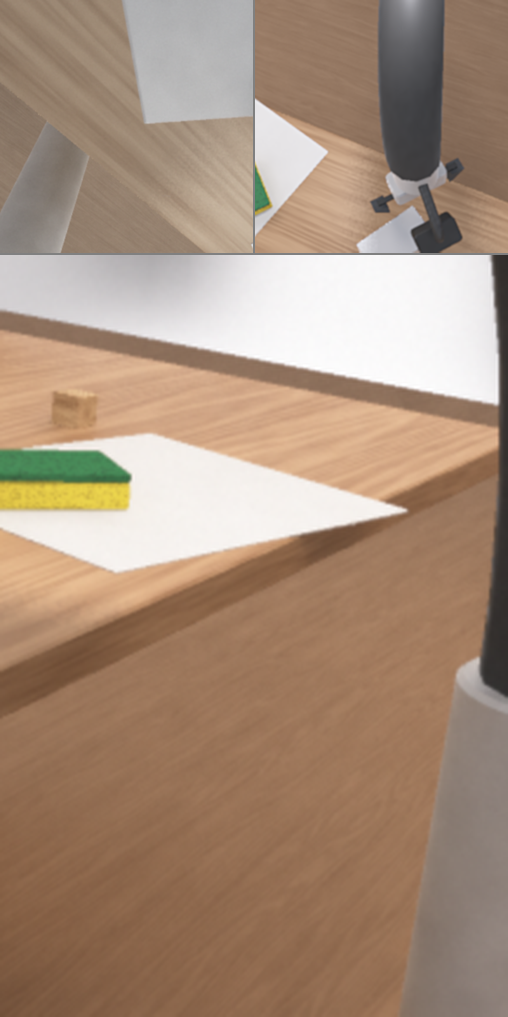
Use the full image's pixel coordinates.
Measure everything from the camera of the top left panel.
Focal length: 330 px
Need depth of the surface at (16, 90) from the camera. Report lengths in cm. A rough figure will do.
20
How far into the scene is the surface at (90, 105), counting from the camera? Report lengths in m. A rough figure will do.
0.20
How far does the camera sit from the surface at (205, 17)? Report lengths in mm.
73
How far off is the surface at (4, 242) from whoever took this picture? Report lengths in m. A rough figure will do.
0.38
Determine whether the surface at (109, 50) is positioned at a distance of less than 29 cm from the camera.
Yes.
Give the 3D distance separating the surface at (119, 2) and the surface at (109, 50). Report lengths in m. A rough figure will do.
0.03
